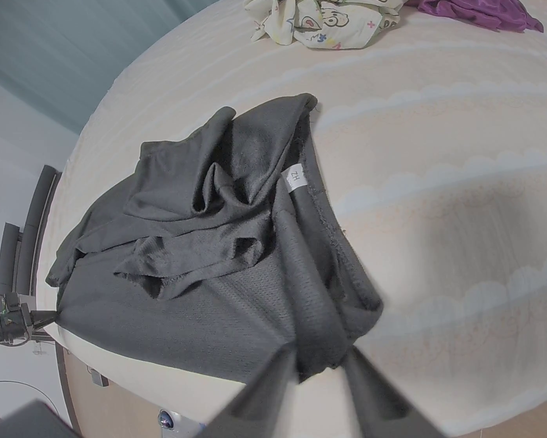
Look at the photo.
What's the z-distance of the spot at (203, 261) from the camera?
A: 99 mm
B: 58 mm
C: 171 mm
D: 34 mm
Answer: C: 171 mm
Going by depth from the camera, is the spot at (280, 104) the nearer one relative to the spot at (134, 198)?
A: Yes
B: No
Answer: A: Yes
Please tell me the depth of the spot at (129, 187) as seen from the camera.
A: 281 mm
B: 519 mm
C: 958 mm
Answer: A: 281 mm
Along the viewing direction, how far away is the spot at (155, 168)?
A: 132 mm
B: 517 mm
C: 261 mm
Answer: C: 261 mm
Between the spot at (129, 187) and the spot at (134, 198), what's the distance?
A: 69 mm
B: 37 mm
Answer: B: 37 mm
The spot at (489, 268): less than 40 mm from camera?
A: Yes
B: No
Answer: B: No
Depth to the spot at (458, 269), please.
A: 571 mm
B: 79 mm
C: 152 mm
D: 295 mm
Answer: B: 79 mm
